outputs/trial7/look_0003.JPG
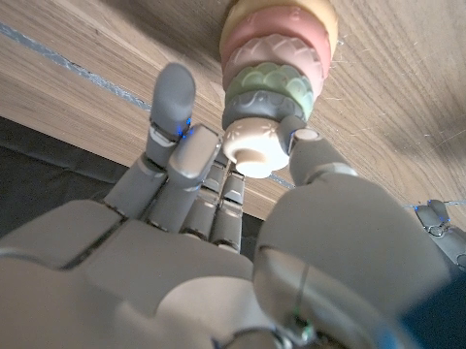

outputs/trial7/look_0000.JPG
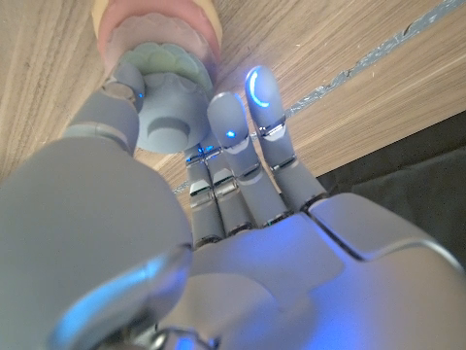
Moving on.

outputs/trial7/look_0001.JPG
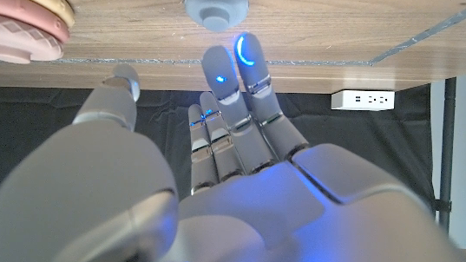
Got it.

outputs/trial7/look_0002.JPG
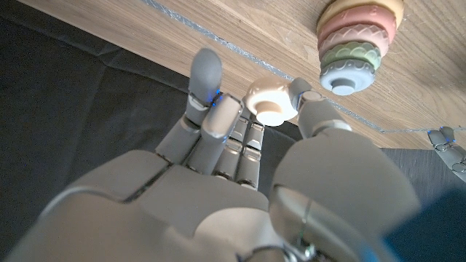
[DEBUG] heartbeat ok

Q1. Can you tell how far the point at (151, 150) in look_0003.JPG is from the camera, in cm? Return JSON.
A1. {"value_cm": 9.2}

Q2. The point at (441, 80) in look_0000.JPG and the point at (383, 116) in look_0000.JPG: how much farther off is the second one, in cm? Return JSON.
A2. {"value_cm": 5.1}

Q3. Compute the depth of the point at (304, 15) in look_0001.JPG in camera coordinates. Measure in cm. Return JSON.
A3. {"value_cm": 21.3}

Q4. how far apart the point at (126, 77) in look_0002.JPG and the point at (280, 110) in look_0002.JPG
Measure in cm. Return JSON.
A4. {"value_cm": 53.0}

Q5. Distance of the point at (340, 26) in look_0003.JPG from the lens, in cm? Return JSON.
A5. {"value_cm": 17.7}

